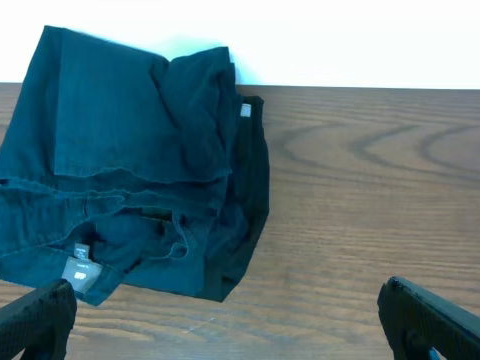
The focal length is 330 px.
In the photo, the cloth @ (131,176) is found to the left of the gripper.
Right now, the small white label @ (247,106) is 13.6 inches from the gripper tips.
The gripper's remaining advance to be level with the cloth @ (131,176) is 8.6 inches.
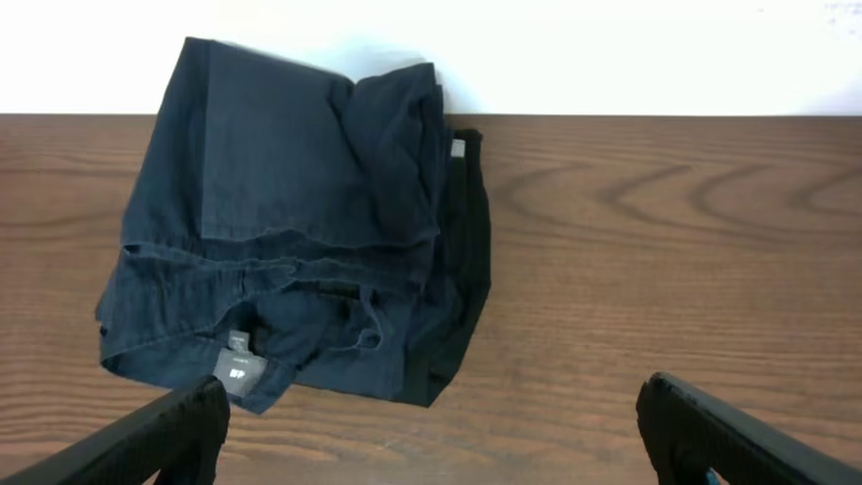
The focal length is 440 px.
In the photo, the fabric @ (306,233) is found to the left of the gripper.
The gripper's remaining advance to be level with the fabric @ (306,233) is 8.6 inches.
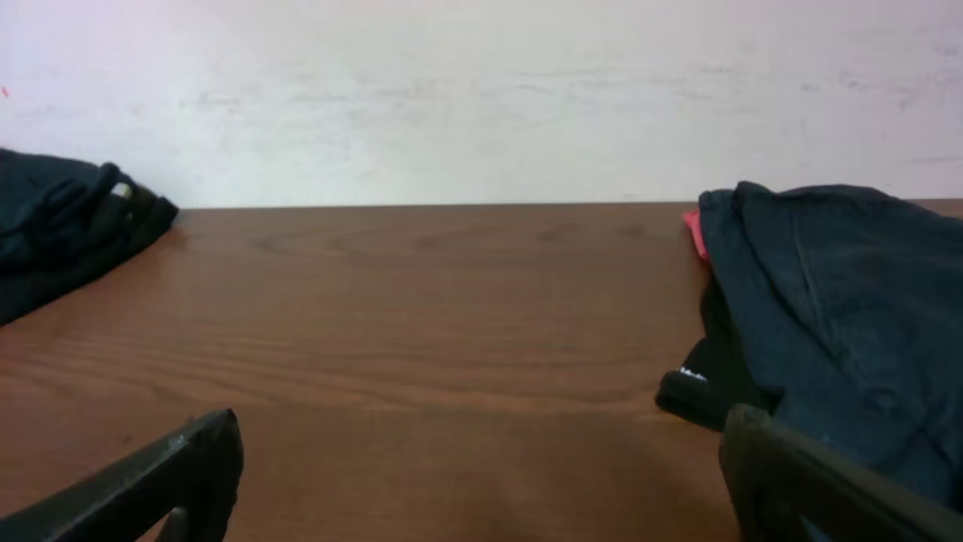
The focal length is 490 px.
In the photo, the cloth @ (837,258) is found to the right of the gripper.
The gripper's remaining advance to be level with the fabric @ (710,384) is 7.3 inches.
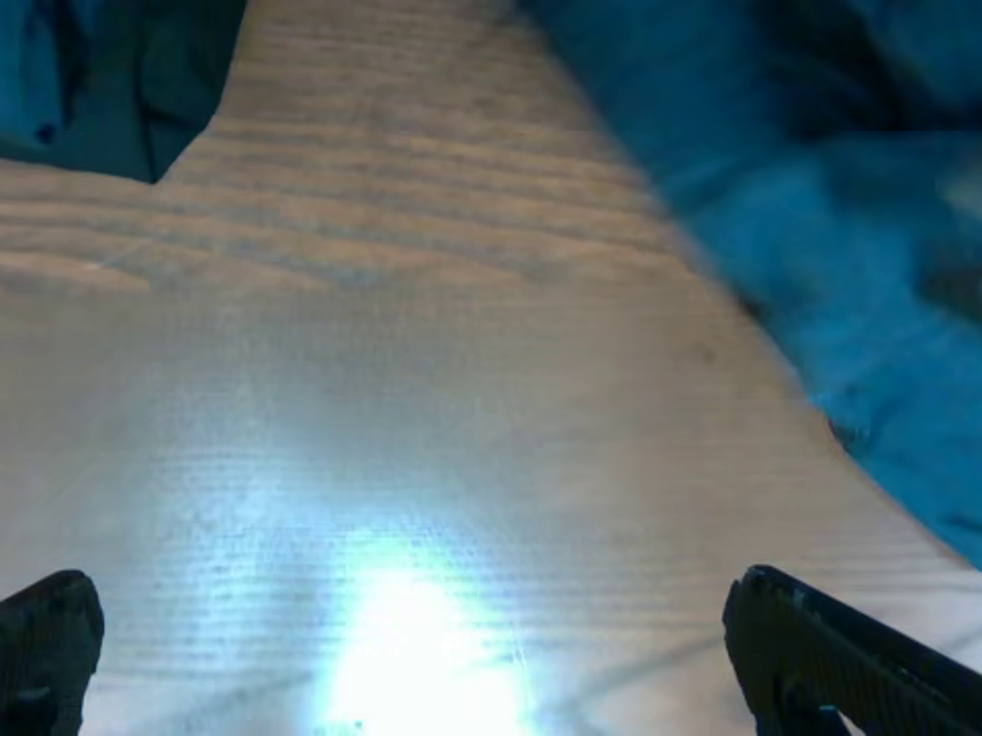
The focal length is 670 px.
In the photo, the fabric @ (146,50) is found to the left of the gripper.
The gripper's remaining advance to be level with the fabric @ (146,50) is 7.7 inches.
